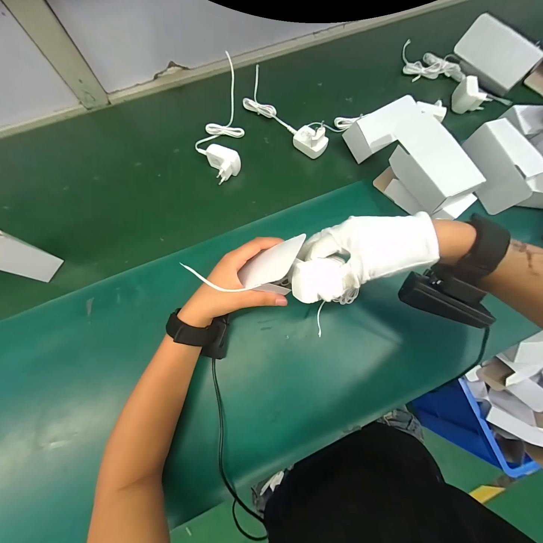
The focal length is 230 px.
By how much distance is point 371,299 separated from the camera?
34.3 cm

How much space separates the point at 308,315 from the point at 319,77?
53.1 cm

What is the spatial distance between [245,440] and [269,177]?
0.448 metres

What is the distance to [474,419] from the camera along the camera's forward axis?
2.104 ft

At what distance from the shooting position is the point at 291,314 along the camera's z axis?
353 millimetres

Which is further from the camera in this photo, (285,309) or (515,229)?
(515,229)

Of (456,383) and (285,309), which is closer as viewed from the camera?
(285,309)

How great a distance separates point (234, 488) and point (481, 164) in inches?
24.84

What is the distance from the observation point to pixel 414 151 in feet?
1.388

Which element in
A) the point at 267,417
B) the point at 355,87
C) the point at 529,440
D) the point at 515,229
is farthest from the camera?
the point at 529,440

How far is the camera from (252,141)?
47.0 cm

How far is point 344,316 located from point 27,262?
48.3 cm

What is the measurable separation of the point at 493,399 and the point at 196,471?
0.840 metres

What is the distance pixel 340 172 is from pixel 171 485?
0.553 meters

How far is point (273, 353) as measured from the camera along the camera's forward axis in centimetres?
34.2

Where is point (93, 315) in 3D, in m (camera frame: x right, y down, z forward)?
(-0.276, 0.067, 0.355)

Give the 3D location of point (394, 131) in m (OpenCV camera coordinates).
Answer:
(0.241, -0.274, 0.448)

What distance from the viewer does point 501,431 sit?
0.614 metres

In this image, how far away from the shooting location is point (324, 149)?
444mm

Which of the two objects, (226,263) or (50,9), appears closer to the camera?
(226,263)

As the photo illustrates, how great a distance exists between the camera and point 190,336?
27.0cm

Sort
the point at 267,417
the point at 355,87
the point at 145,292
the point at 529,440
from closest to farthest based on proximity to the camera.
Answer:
the point at 267,417 → the point at 145,292 → the point at 355,87 → the point at 529,440

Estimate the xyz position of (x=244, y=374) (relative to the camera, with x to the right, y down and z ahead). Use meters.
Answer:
(-0.039, 0.150, 0.334)
